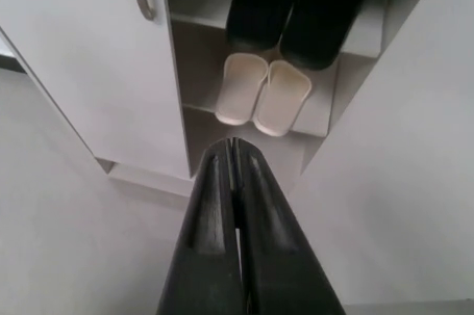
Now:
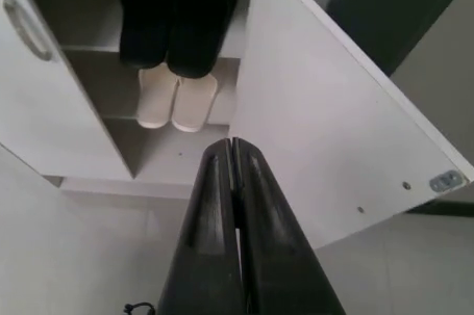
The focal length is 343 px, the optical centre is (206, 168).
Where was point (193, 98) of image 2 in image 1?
[280, 99]
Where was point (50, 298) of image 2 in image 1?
[77, 289]
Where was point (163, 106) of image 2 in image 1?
[245, 102]
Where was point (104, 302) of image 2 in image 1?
[132, 304]
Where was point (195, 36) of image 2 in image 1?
[316, 23]
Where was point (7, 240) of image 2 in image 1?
[45, 218]
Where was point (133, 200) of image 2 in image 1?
[182, 201]
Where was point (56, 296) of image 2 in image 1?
[83, 288]
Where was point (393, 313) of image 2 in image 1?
out of view
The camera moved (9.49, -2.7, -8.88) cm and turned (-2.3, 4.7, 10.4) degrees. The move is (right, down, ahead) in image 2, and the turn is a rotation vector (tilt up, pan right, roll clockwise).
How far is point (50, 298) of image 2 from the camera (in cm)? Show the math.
Same point in image 1: (77, 289)
Lens distortion: small
With the camera's turn undone = (77, 289) rotated by (2.3, -4.7, -10.4) degrees = (70, 301)
Disparity in x = 70 - 50 = 20 px
Pixels from centre = 70 - 206 = -136 px
Depth = (focal length * move right - pixels from centre * move ahead) / disparity = (343 * 9.49 - (-136) * (-8.88)) / 20 = (3255.07 - 1207.68) / 20 = 2047.39 / 20 = 102.4 cm
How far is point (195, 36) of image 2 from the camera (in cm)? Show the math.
Same point in image 1: (316, 23)
Lens distortion: small
With the camera's turn undone = (316, 23) rotated by (2.3, -4.7, -10.4) degrees = (259, -6)
Disparity in x = 259 - 195 = 64 px
Pixels from centre = 259 - 206 = 53 px
Depth = (focal length * move right - pixels from centre * move ahead) / disparity = (343 * 9.49 - 53 * (-8.88)) / 64 = (3255.07 - (-470.64)) / 64 = 3725.71 / 64 = 58.2 cm
